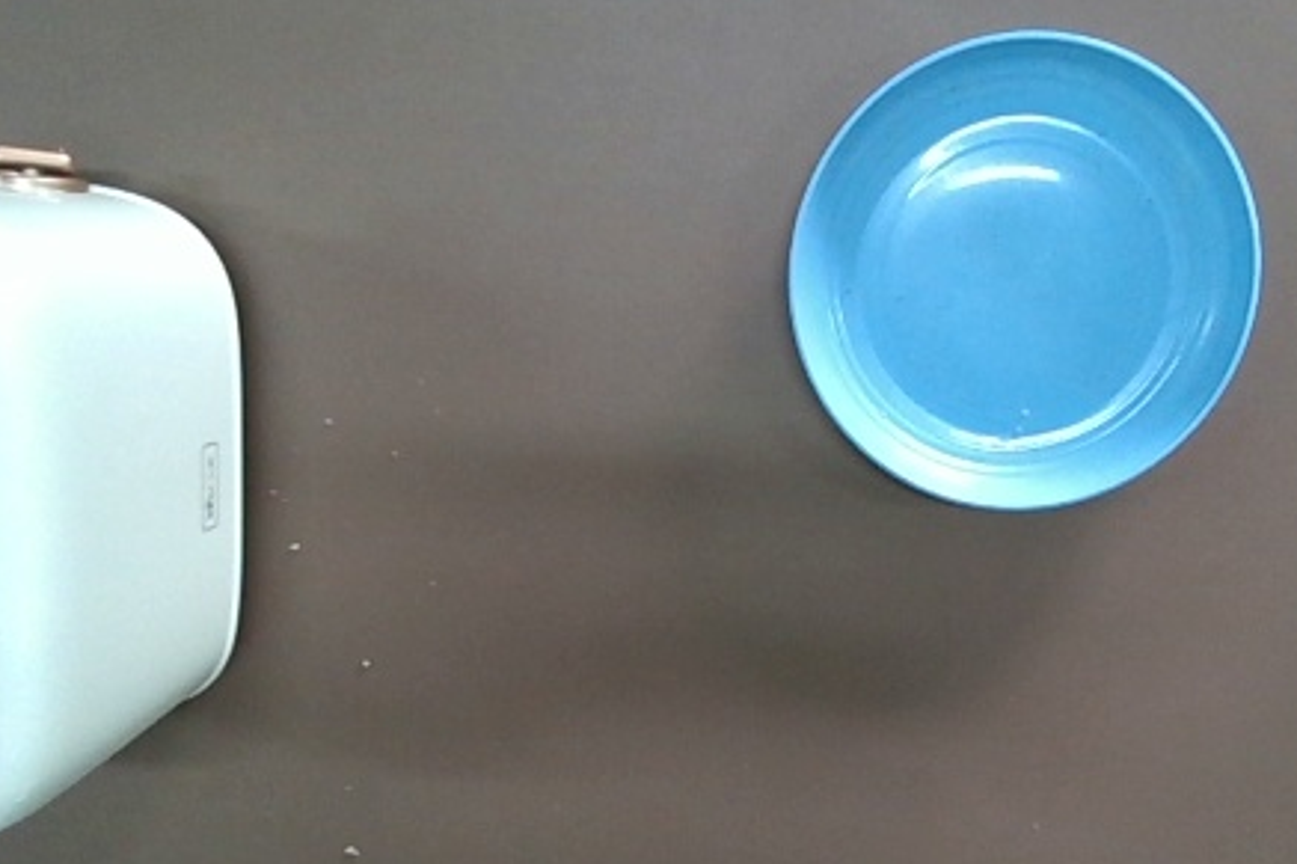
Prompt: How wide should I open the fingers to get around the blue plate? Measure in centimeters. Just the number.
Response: 19.7

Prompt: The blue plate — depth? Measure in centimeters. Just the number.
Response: 49.7

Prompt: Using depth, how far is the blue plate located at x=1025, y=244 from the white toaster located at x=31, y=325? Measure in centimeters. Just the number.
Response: 37.4

